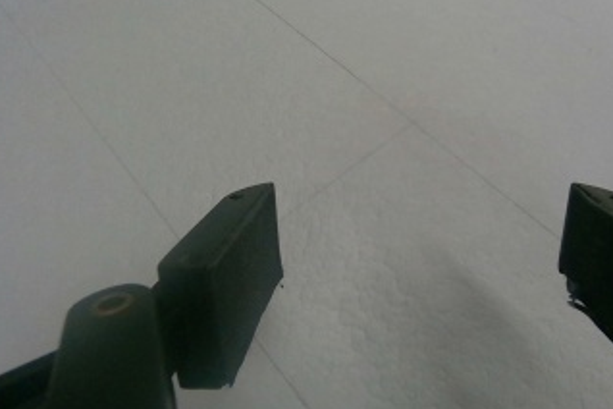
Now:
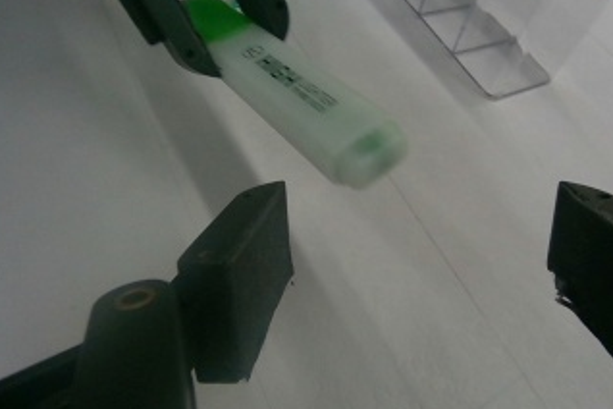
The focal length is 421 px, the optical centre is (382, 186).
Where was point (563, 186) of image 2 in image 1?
on the gripper
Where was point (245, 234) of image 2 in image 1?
on the gripper
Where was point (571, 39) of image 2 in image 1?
out of view
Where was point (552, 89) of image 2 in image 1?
out of view
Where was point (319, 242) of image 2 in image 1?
[185, 60]
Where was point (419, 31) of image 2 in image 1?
out of view
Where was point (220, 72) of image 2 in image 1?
moved
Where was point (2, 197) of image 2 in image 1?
out of view
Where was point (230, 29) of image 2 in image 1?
moved
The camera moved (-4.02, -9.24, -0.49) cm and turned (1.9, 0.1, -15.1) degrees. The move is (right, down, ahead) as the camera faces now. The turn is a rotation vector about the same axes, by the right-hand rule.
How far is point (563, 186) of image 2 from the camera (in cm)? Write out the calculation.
Same point in image 1: it moves with the camera, so can't triangulate
Depth by eye ≈ 9.6 cm
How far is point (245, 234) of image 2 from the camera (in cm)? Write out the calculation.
Same point in image 1: it moves with the camera, so can't triangulate
Depth by eye ≈ 7.5 cm
